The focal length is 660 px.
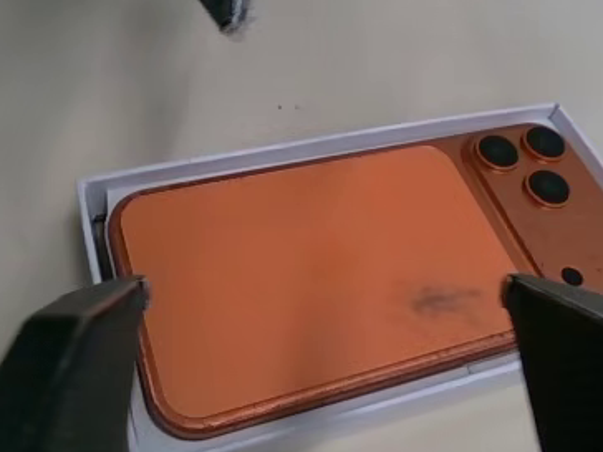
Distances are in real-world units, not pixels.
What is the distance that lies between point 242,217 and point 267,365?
5.1 centimetres

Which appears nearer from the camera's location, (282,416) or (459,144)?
(282,416)

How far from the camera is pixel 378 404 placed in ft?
0.622

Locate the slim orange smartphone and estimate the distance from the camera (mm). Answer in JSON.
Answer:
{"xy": [328, 272], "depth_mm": 202}

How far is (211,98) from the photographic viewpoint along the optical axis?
0.269 metres

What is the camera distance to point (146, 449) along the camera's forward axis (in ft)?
0.578

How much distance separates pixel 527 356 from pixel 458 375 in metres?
0.110

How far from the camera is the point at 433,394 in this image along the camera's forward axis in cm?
19.9

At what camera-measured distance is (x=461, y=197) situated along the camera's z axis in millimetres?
232

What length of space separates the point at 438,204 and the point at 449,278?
0.104 feet

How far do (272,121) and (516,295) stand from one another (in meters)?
0.180

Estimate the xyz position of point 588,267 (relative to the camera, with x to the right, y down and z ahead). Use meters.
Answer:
(0.096, 0.014, 0.220)

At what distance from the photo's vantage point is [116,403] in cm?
8.4

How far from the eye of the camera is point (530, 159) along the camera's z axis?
9.77 inches

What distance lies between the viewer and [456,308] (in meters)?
0.200

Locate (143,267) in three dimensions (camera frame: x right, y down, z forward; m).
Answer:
(-0.047, 0.012, 0.194)
